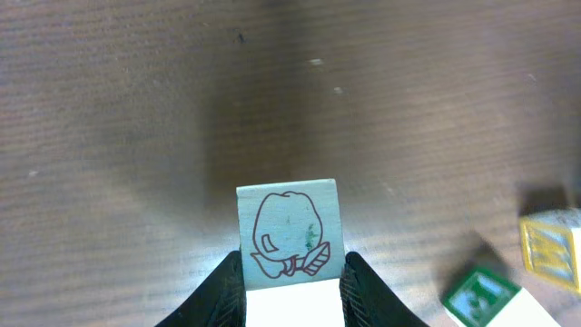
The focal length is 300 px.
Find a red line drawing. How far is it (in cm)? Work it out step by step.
Pixel: (281, 260)
Endpoints: (286, 192), (292, 275)
Size in the image = √((292 − 286)² + (275 − 192)²) = 83 px
Actual size ≈ 2.3 cm
Depth = focal length × actual size ÷ size in the image = 300 × 2.3 ÷ 83 = 8.3 cm
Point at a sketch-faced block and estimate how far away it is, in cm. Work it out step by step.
Pixel: (289, 218)
Endpoints: (240, 238), (340, 228)
Size in the image = √((340 − 240)² + (238 − 228)²) = 100 px
Actual size ≈ 2.9 cm
Depth = focal length × actual size ÷ size in the image = 300 × 2.9 ÷ 100 = 8.7 cm
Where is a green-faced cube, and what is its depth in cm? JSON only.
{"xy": [487, 301], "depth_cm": 13.5}
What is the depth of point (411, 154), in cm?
15.3
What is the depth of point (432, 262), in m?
0.155
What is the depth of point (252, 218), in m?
0.083
